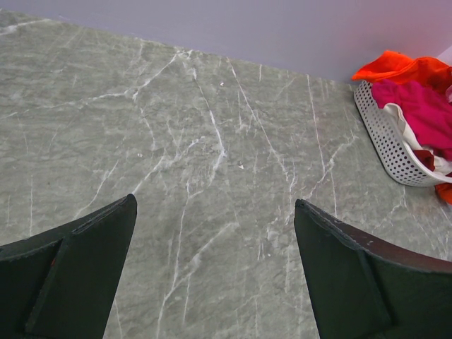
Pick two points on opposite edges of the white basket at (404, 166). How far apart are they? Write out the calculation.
True size ≈ 28.6 cm
Edges: (354, 99), (428, 186)
Apparent size = √((428 - 354)² + (186 - 99)²) = 114 px
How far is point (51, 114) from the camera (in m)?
0.403
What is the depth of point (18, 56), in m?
0.425
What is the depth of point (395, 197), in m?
0.641
